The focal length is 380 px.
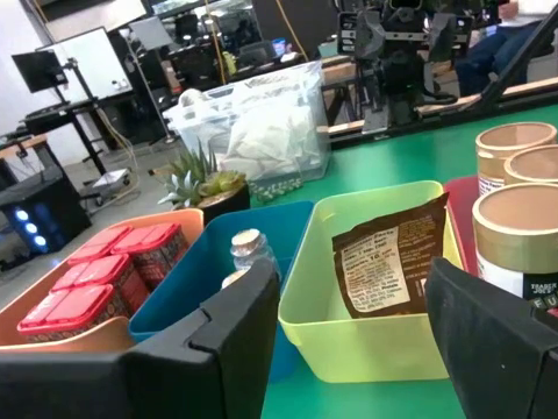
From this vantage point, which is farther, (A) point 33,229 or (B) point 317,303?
(A) point 33,229

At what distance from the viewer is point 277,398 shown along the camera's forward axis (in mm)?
306

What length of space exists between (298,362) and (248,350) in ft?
0.894

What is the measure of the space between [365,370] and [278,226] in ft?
0.729

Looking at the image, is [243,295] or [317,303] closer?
[243,295]

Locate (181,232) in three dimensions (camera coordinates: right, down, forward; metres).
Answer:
(-0.114, 0.027, 0.462)

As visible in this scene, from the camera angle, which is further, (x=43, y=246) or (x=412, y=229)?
(x=43, y=246)

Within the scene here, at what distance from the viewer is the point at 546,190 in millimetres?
218

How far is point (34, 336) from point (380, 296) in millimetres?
289

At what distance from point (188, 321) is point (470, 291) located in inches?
2.30

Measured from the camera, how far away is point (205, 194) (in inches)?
22.40

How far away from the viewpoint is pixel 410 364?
26.5 centimetres

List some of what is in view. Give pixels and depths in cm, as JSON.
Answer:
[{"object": "yellow bin", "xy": [371, 338], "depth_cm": 25.3}]

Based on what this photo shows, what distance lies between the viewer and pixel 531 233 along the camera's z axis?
190mm

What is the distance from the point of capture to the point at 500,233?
0.658 feet

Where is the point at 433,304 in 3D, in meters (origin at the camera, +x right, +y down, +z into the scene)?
(0.040, 0.025, 0.094)

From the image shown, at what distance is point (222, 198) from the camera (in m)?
0.544

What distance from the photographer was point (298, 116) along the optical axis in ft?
2.268
